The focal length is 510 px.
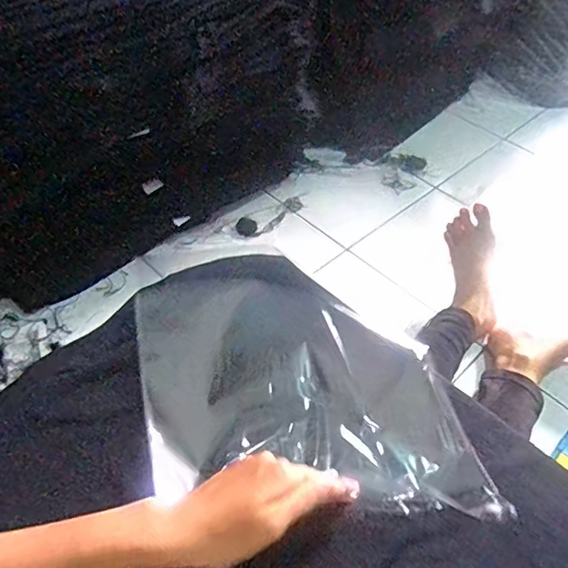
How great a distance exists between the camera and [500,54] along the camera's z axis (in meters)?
1.338

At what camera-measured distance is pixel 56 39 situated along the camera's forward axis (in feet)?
2.014

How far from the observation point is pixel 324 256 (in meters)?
0.958

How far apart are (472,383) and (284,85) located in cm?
57.1

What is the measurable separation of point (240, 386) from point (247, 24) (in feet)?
1.750

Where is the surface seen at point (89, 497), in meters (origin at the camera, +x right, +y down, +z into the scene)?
(-0.153, 0.168, 0.399)

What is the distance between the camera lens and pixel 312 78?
2.926 ft

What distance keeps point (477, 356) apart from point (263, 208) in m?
0.484

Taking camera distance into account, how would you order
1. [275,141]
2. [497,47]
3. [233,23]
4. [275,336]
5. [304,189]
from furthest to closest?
1. [497,47]
2. [304,189]
3. [275,141]
4. [233,23]
5. [275,336]

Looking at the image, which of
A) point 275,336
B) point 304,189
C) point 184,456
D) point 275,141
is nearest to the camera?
point 184,456

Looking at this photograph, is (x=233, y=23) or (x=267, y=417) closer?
(x=267, y=417)

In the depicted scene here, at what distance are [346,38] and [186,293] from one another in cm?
74.0

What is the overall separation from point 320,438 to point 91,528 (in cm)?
19.9

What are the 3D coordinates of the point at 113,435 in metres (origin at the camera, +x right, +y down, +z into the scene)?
(-0.145, 0.129, 0.430)

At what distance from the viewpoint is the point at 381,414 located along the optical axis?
1.518 feet

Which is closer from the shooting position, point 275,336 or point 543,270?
point 275,336

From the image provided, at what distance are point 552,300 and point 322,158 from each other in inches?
22.04

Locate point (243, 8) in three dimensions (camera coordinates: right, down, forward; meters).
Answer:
(-0.056, -0.387, 0.711)

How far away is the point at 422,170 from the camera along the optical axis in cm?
115.9

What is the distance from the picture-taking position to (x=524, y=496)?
1.398 feet

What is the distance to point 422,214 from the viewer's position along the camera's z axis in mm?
1062

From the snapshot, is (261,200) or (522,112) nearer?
(261,200)

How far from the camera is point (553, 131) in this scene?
4.463 feet
